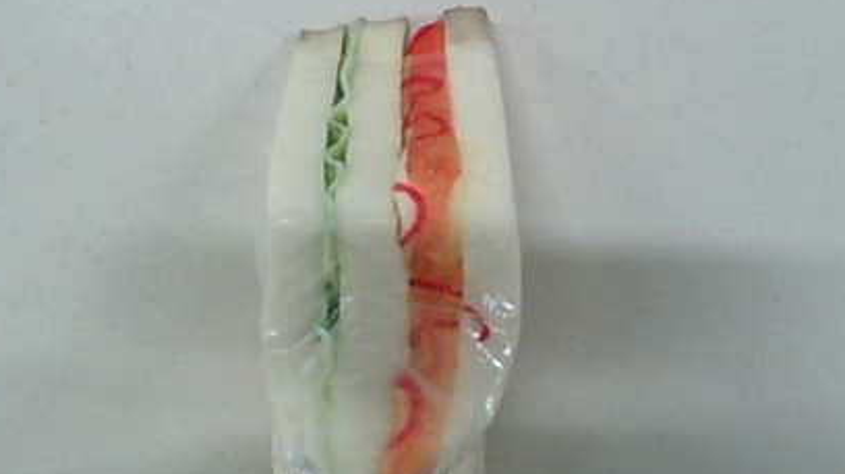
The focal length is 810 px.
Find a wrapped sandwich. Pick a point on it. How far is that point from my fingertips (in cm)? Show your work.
Where the fingertips would meet: pixel (383, 470), depth: about 16.3 cm
Wrapped sandwich: pixel (396, 265), depth: about 14.2 cm
Forward = object depth - fingertip depth = 14.2 - 16.3 = -2.1 cm
Right of the fingertips: about 0.4 cm
Down from the fingertips: about -4.3 cm
Straight-line distance = sqrt(forward^2 + right^2 + down^2) = sqrt((-2.1)^2 + 0.4^2 + (-4.3)^2) = 4.8 cm
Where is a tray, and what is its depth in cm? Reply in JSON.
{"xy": [808, 121], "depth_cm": 21.2}
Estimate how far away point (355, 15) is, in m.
0.200
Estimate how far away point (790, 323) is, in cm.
21.9
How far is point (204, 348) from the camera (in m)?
0.209
